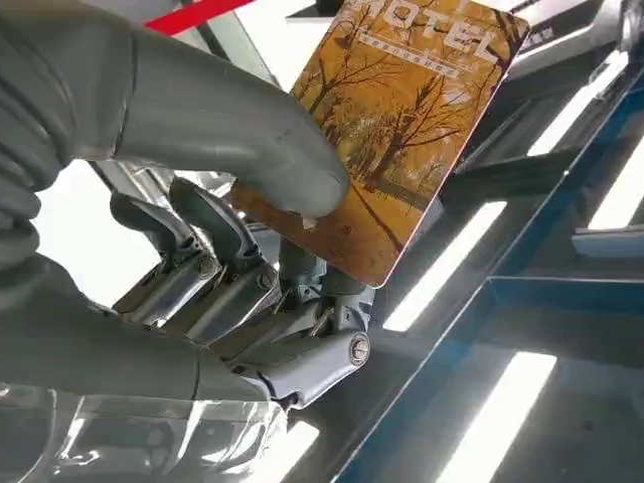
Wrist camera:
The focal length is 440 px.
Q: Which is at less depth: the spot at pixel (588, 269) or the spot at pixel (527, 183)?
A: the spot at pixel (588, 269)
Q: is the spot at pixel (521, 318) behind the spot at pixel (238, 20) depth-wise
True or false?
A: false
Q: Checking: how far is the spot at pixel (574, 37) from my camera right now?
A: around 5.18 meters
Q: is the spot at pixel (540, 406) closer than 1 meter to the camera
True or false?
A: false
Q: What distance is the spot at pixel (551, 307) from the camera at?
A: around 2.31 meters
Q: Compute the norm of the vector from the spot at pixel (551, 307) to the spot at pixel (238, 20).
A: around 2.75 meters
